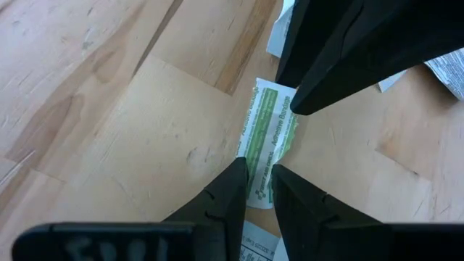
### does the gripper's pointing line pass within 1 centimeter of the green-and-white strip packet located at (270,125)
No.

